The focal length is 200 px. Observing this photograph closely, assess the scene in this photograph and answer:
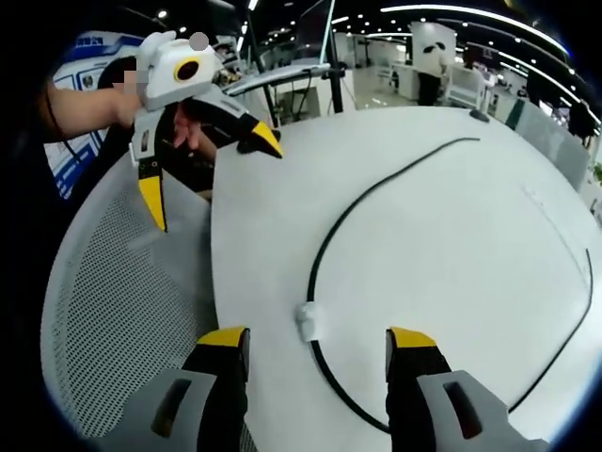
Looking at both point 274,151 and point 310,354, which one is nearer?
point 310,354

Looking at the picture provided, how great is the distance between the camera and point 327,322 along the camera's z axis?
0.532 ft

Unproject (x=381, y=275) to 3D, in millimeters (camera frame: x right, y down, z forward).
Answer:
(69, 40, 183)

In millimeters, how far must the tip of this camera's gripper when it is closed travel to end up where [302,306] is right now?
44

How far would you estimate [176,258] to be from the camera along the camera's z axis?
207 millimetres

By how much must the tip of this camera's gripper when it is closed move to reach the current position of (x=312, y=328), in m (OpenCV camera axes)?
(-0.002, 0.017, 0.029)

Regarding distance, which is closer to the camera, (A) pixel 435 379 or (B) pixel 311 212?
(A) pixel 435 379

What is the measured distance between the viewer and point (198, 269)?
8.98 inches

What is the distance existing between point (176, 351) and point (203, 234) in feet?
0.566

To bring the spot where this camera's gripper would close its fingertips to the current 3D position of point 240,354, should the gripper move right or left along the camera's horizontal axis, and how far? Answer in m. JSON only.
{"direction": "left", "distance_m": 0.037}

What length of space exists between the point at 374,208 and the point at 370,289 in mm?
108

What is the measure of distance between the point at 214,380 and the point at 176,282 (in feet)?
0.603

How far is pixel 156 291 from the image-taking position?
0.162 metres

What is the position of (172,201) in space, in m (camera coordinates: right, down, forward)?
(-0.200, -0.047, 0.236)

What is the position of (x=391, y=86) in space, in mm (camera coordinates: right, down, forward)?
(1739, -3168, 3113)

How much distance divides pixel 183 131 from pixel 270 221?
0.167 m

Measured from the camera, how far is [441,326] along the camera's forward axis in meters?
0.139

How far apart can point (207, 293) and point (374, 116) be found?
21.66 inches

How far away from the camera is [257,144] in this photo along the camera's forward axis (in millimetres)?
209

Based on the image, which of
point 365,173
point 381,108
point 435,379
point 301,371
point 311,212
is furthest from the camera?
point 381,108

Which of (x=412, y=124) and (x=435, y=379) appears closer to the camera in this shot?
(x=435, y=379)

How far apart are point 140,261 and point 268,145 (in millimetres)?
199

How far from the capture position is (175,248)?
8.37 inches

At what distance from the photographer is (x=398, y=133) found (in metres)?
0.374

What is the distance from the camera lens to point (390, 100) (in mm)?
2869

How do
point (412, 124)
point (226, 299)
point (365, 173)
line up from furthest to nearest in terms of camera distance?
point (412, 124) > point (365, 173) > point (226, 299)

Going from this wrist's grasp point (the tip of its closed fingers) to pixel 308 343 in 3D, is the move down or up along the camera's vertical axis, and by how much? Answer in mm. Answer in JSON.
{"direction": "down", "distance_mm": 31}
